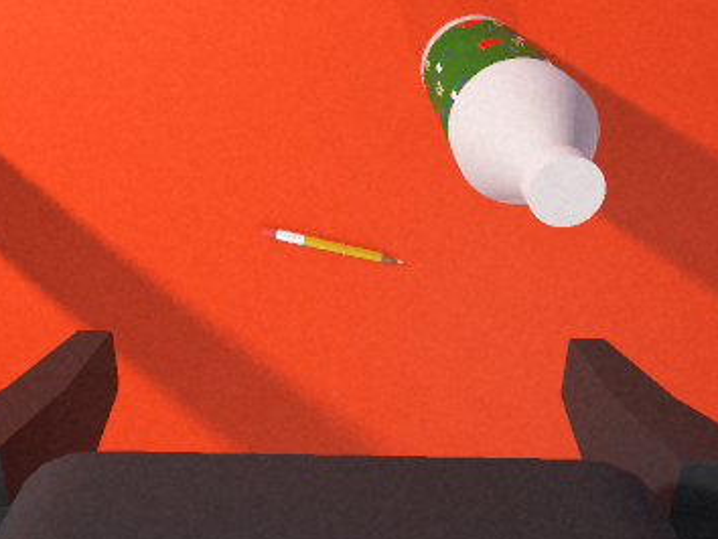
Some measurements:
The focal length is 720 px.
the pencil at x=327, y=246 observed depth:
21 inches
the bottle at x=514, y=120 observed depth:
12 inches
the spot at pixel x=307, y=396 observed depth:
24 inches
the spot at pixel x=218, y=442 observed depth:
24 inches
